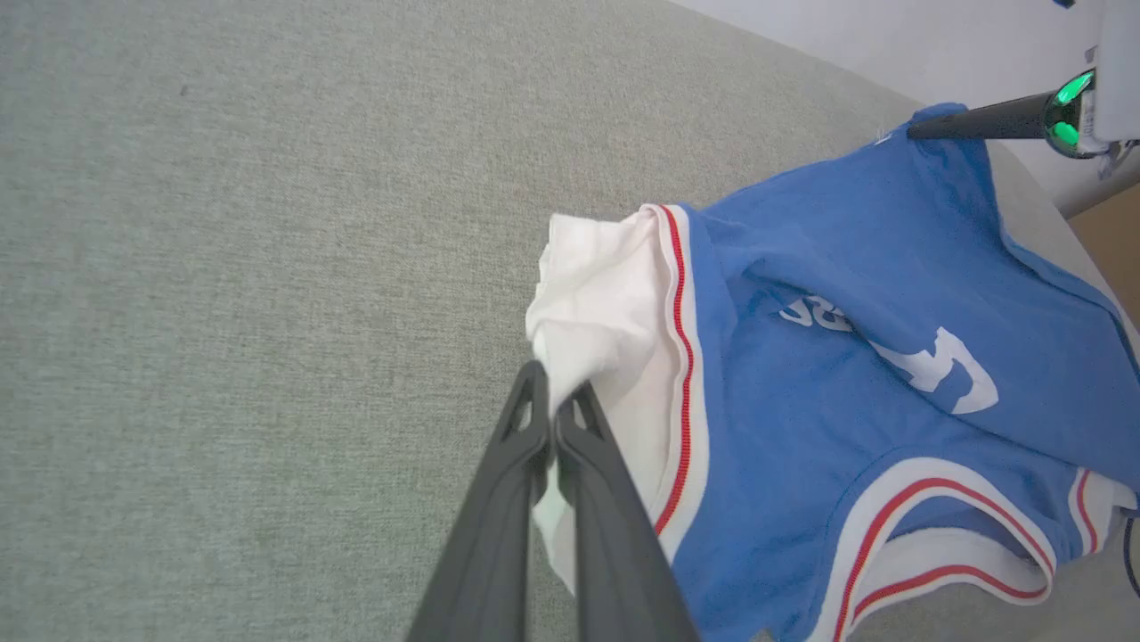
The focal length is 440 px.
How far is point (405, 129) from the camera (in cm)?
18.6
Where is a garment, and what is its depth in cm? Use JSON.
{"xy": [846, 293], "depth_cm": 20.1}
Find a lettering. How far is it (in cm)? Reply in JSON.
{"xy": [944, 366], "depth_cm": 22.3}
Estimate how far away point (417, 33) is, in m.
0.216
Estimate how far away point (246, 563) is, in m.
0.123
